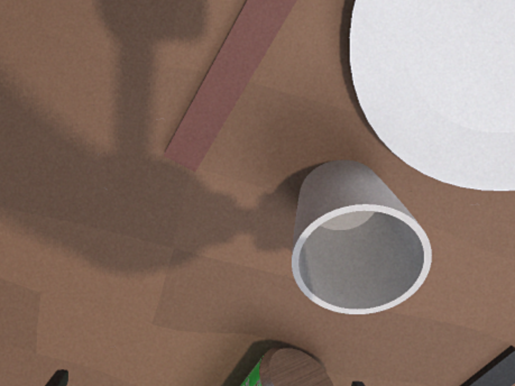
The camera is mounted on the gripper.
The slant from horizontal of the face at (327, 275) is 83 degrees.
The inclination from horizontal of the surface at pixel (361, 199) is 86 degrees.
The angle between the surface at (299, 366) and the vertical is 0 degrees.
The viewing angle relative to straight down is 30 degrees.
